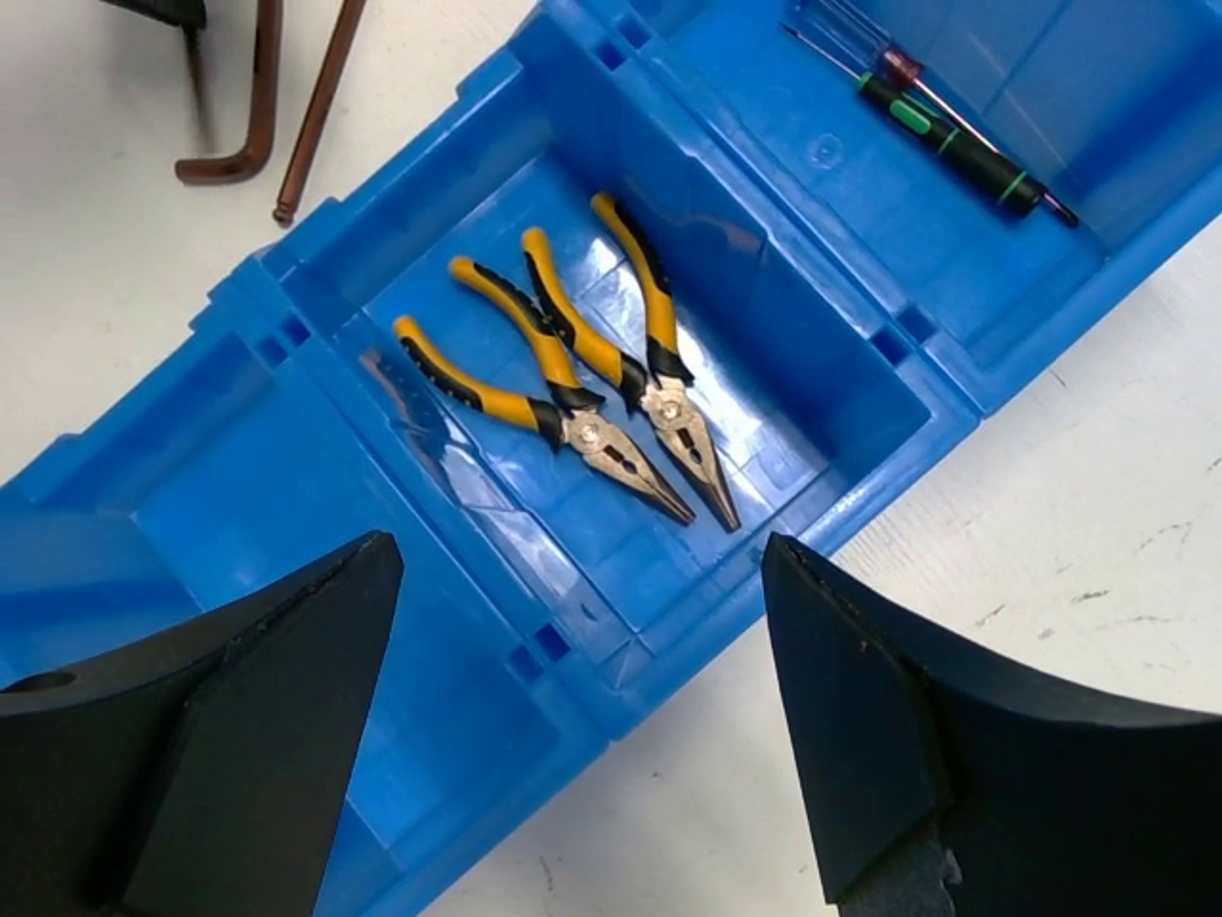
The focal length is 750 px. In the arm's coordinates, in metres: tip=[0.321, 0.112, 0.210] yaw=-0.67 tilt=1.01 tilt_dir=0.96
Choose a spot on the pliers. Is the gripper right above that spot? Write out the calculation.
Pliers: pixel (659, 390)
Going straight down, the gripper lands at: (632, 556)
Gap right in the picture ≈ 0.013 m
Gap up in the picture ≈ 0.074 m
Picture right, in the arm's axes = (cos(yaw), sin(yaw)) = (cos(-0.67), sin(-0.67)) = (0.784, -0.621)
Picture up, in the arm's axes = (-sin(yaw), cos(yaw)) = (0.621, 0.784)
Move = gap right × picture right + gap up × picture up = 0.013 × (0.784, -0.621) + 0.074 × (0.621, 0.784) = (0.056, 0.050) m
Target = tip + move = (0.321, 0.112) + (0.056, 0.050) = (0.377, 0.162) m
Distance to move = √(0.056² + 0.050²) = 0.075 m
Lined up (within 0.02 m)? 0.075 ≥ 0.02, so no
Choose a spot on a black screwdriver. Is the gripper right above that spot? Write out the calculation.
Black screwdriver: pixel (974, 161)
Going straight down, the gripper lands at: (632, 556)
Gap right in the picture ≈ 0.152 m
Gap up in the picture ≈ 0.177 m
Picture right, in the arm's axes = (cos(yaw), sin(yaw)) = (cos(-0.67), sin(-0.67)) = (0.784, -0.621)
Picture up, in the arm's axes = (-sin(yaw), cos(yaw)) = (0.621, 0.784)
Move = gap right × picture right + gap up × picture up = 0.152 × (0.784, -0.621) + 0.177 × (0.621, 0.784) = (0.229, 0.044) m
Target = tip + move = (0.321, 0.112) + (0.229, 0.044) = (0.550, 0.156) m
Distance to move = √(0.229² + 0.044²) = 0.233 m
Lined up (within 0.02 m)? 0.233 ≥ 0.02, so no
